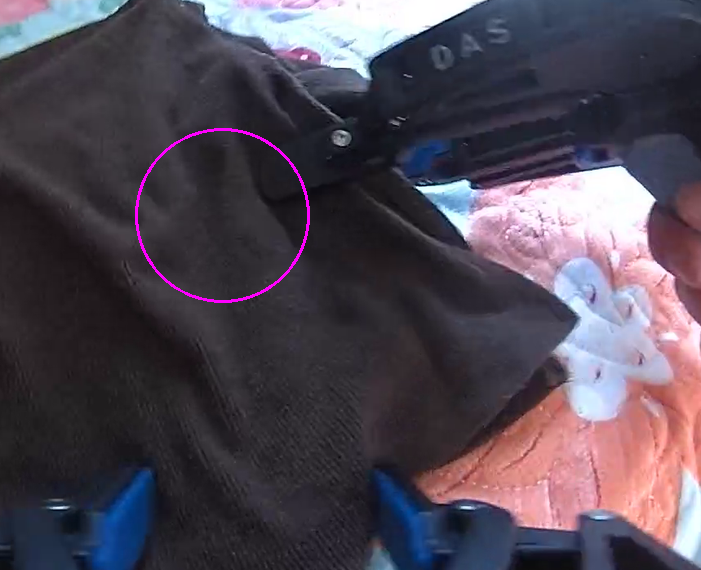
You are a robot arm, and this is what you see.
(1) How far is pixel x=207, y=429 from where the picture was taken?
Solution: 14.6 cm from the camera.
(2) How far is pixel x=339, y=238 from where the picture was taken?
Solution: The depth is 19.3 cm.
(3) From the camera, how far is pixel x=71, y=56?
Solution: About 23.8 cm.
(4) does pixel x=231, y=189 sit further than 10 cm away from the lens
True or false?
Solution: True
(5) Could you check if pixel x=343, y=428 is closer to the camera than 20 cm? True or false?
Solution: True
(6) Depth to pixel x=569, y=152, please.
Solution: 17.2 cm.
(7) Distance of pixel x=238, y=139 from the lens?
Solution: Around 20.9 cm.
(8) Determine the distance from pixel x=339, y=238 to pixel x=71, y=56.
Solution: Somewhere around 15.3 cm.
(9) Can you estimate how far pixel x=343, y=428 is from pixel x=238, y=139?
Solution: About 11.3 cm, straight-line.
